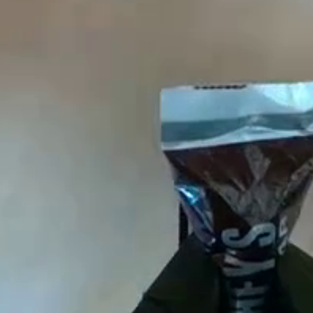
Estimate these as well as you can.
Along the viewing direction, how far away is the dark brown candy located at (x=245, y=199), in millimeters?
It's 80 mm away.
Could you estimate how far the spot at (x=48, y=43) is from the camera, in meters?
Close to 0.113 m.
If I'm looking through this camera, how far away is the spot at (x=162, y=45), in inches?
Around 4.4 in.
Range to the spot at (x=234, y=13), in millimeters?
Looks like 108 mm.
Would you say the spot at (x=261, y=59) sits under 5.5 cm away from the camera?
No.
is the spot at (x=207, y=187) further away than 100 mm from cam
No.
